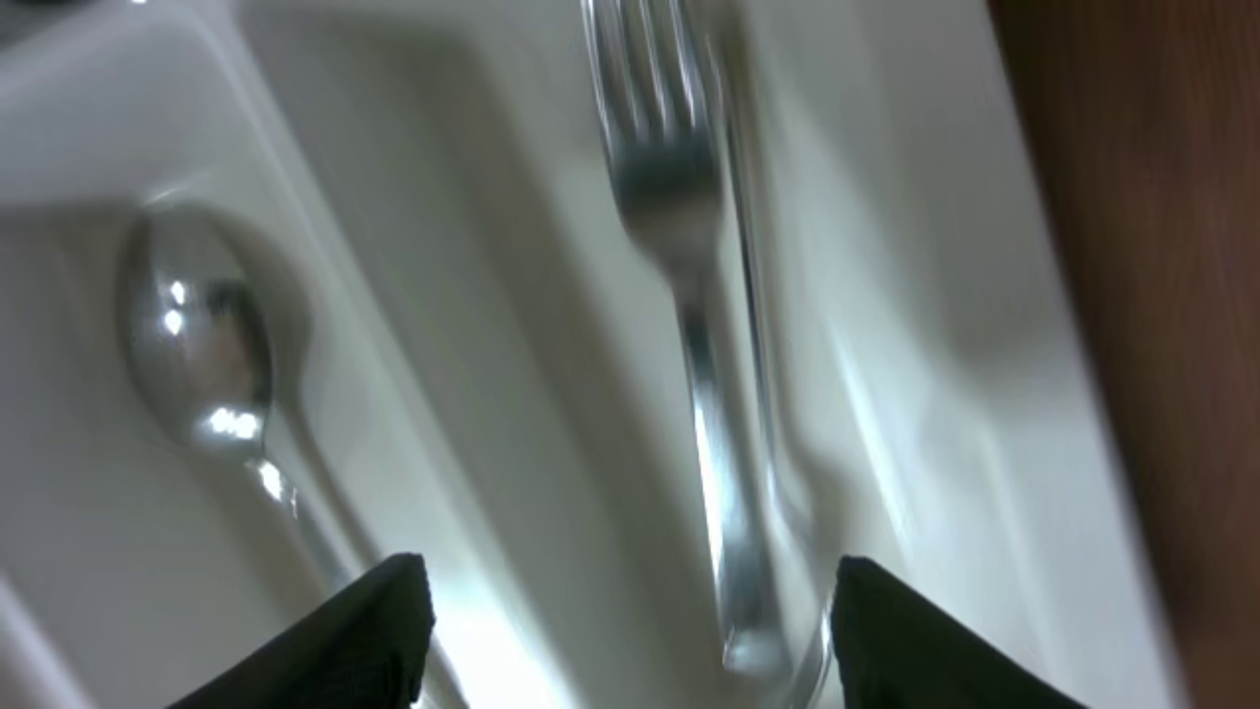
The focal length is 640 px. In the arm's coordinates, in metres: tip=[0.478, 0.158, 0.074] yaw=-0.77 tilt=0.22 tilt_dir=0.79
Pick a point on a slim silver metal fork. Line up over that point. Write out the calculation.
Slim silver metal fork: pixel (640, 40)
Spot straight below the gripper: (624, 427)
Gap right in the picture ~ 0.004 m
Gap up in the picture ~ 0.093 m
Picture right, in the arm's axes = (cos(yaw), sin(yaw)) = (cos(-0.77), sin(-0.77)) = (0.718, -0.696)
Picture up, in the arm's axes = (-sin(yaw), cos(yaw)) = (0.696, 0.718)
Move = gap right * picture right + gap up * picture up = 0.004 * (0.718, -0.696) + 0.093 * (0.696, 0.718) = (0.068, 0.064) m
Target = tip + move = (0.478, 0.158) + (0.068, 0.064) = (0.546, 0.222) m
Distance to move = sqrt(0.068**2 + 0.064**2) = 0.093 m
Already lined up (within 0.02 m)? 0.093 >= 0.02, so no
